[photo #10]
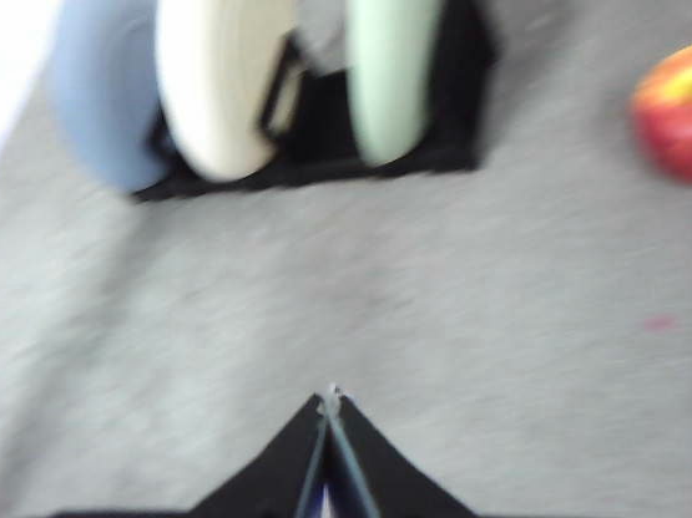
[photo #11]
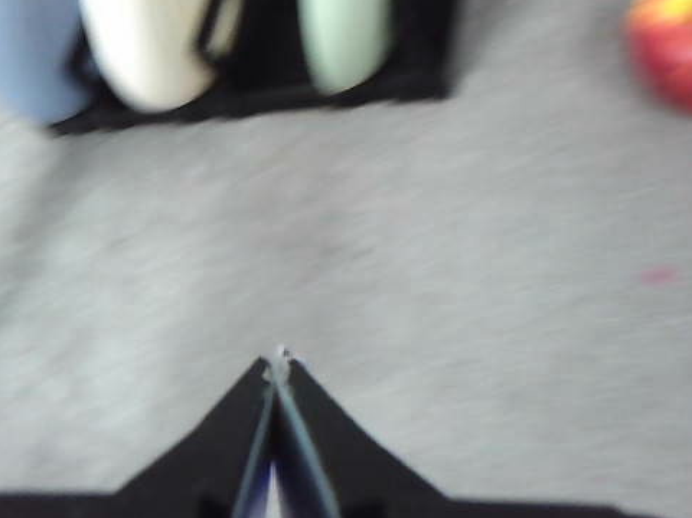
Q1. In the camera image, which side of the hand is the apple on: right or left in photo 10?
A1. right

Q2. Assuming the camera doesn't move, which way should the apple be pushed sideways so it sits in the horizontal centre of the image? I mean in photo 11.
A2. left

